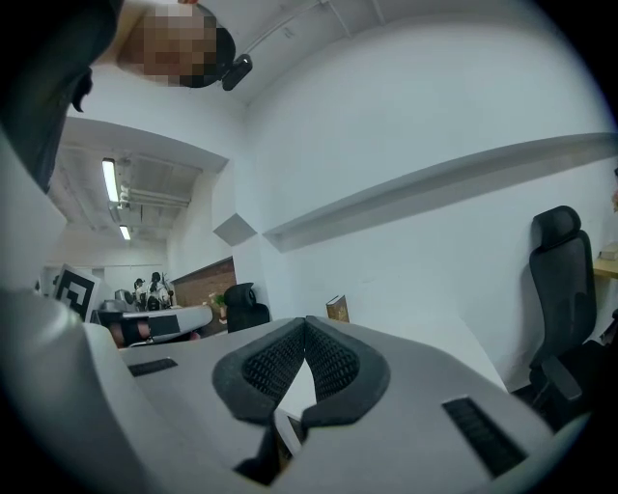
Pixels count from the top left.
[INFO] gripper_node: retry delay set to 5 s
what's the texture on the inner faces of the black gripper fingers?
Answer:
a grid-like mesh pattern
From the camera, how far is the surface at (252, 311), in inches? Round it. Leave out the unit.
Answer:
33
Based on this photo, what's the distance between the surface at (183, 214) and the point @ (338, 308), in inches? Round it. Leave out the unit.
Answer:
138
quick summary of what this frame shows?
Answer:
A fisheye wrist view of a gripper in a white-walled room, with black office chairs and a person with a blurred face leaning in at the top left.
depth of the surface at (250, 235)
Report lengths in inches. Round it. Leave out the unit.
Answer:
40
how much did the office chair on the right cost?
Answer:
can't tell from a photo
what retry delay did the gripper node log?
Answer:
5 s
